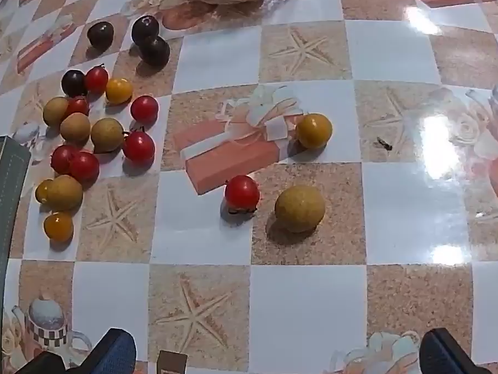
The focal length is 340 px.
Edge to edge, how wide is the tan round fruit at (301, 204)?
1 inch
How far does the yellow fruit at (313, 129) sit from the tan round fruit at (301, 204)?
2 inches
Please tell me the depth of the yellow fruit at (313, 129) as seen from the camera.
8 inches
